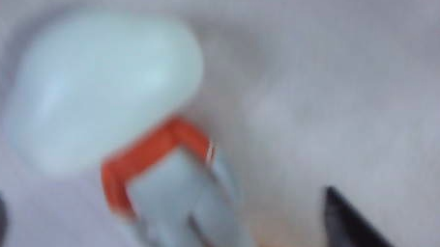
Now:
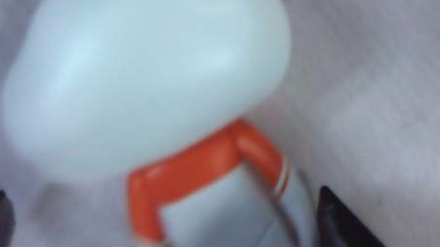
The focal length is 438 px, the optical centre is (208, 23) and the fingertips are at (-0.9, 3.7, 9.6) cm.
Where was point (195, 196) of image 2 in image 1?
[148, 171]
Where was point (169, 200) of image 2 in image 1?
[131, 175]
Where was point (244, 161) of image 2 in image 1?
[180, 144]
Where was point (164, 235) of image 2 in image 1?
[130, 202]
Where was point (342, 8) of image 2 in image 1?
[246, 36]
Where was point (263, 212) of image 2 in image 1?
[196, 178]
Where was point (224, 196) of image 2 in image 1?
[168, 169]
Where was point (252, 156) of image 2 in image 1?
[186, 141]
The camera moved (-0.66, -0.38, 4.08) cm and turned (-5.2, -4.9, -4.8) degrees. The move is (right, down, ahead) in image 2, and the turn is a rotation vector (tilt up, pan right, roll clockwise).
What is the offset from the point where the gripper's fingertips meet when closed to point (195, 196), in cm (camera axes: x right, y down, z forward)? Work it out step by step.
Match in image 1: (148, 171)
Lens distortion: small
With the camera's turn undone = (148, 171) rotated by (5.2, 4.9, 4.8) degrees = (177, 123)
Parallax in y = 123 - 196 = -73 px
Pixels from centre = 123 - 23 = 100 px
Depth = (focal length × move down - pixels from centre × move ahead) / parallax = (438 × (-0.38) - 100 × 4.08) / (-73) = (-166.44 - 408) / (-73) = -574.44 / (-73) = 7.9 cm
Right of the camera = (x - centre x) × depth / focal length = (195 - 208) × 7.9 / 438 = -0.2 cm
Down from the camera = (y - centre y) × depth / focal length = (196 - 23) × 7.9 / 438 = 3.1 cm
Offset = (right, down, depth) - fingertips = (-0.2, 3.1, 7.9) - (-0.9, 3.7, 9.6) = (0.7, -0.6, -1.7) cm
Is that point where the fingertips would close? maybe
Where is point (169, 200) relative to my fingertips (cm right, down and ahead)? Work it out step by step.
Match in image 1: (131, 175)
Lens distortion: small
With the camera's turn undone = (131, 175) rotated by (5.2, 4.9, 4.8) degrees = (160, 125)
Parallax in y = 125 - 200 = -75 px
Pixels from centre = 125 - 23 = 102 px
Depth = (focal length × move down - pixels from centre × move ahead) / parallax = (438 × (-0.38) - 102 × 4.08) / (-75) = (-166.44 - 416.16) / (-75) = -582.6 / (-75) = 7.8 cm
Right of the camera = (x - centre x) × depth / focal length = (169 - 208) × 7.8 / 438 = -0.7 cm
Down from the camera = (y - centre y) × depth / focal length = (200 - 23) × 7.8 / 438 = 3.2 cm
Offset = (right, down, depth) - fingertips = (-0.7, 3.2, 7.8) - (-0.9, 3.7, 9.6) = (0.2, -0.5, -1.8) cm
Is that point where the fingertips would close? maybe
